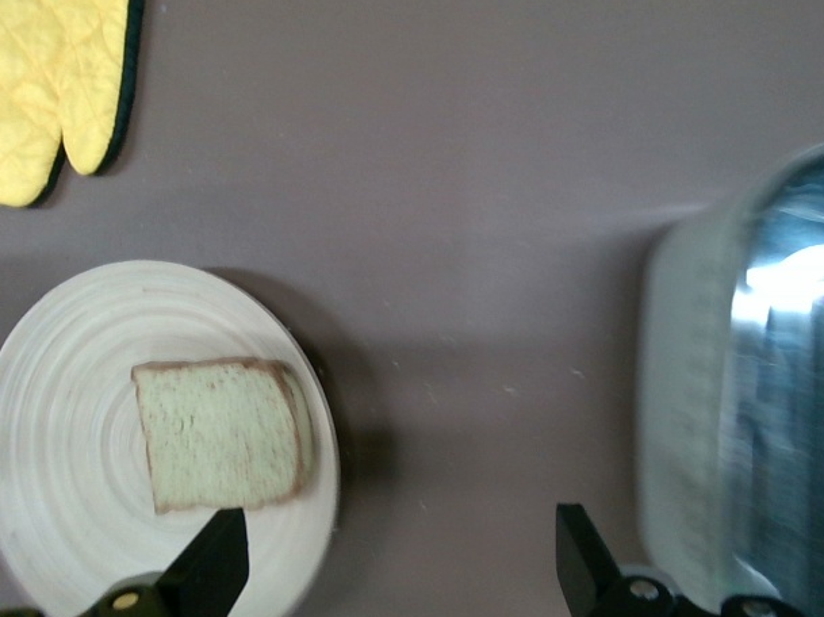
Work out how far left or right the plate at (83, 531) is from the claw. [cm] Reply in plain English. The off-center distance of the plate at (83, 531) from the gripper centerline is 27.6 cm left.
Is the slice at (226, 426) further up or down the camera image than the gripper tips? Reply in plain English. The slice at (226, 426) is further up in the camera image.
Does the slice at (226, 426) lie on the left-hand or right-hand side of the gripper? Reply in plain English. Relative to the end effector, the slice at (226, 426) falls on the left.
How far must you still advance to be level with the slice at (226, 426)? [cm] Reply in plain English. The approach-axis offset between the TCP and the slice at (226, 426) is 22.1 cm.
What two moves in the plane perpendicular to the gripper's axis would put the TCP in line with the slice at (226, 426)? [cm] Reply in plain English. To center the slice at (226, 426) on the tool axis, the gripper moves 14.2 cm left and 4.2 cm down.
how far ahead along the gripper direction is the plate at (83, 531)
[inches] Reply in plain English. Along the gripper's pointing direction, the plate at (83, 531) lies ahead of the fingertips by 9.8 in.
